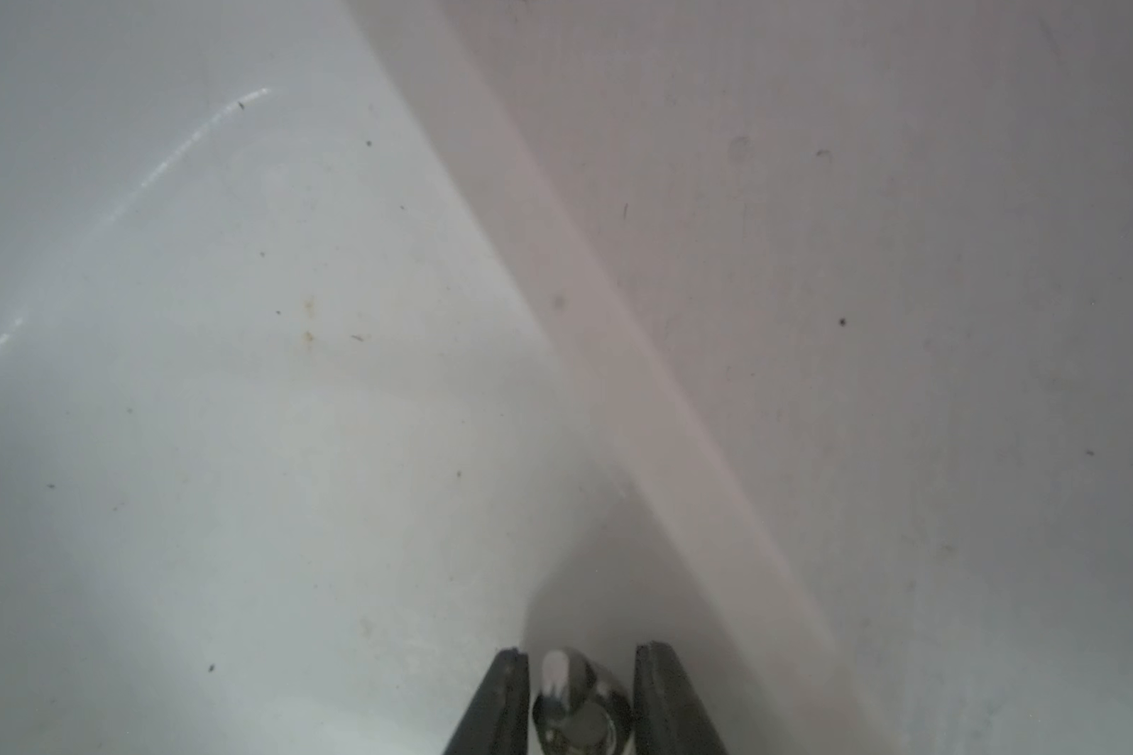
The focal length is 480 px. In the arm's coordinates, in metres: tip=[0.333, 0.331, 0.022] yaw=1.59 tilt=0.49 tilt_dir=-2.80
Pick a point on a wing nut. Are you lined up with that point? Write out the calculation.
Wing nut: at (578, 718)
Spot straight below the gripper: (553, 659)
Offset right in the image ≈ 0.005 m
Offset up in the image ≈ -0.005 m
Image right, in the arm's axes = (cos(yaw), sin(yaw)) = (cos(1.59), sin(1.59)) = (-0.019, 1.000)
Image up, in the arm's axes = (-sin(yaw), cos(yaw)) = (-1.000, -0.019)
Move = offset right × image right + offset up × image up = 0.005 × (-0.019, 1.000) + (-0.005) × (-1.000, -0.019) = (0.005, 0.005) m
Goal = tip + move = (0.333, 0.331) + (0.005, 0.005) = (0.338, 0.336) m
Length of the move = √(0.005² + 0.005²) = 0.007 m
Lined up (within 0.02 m)? 0.007 < 0.02, so yes
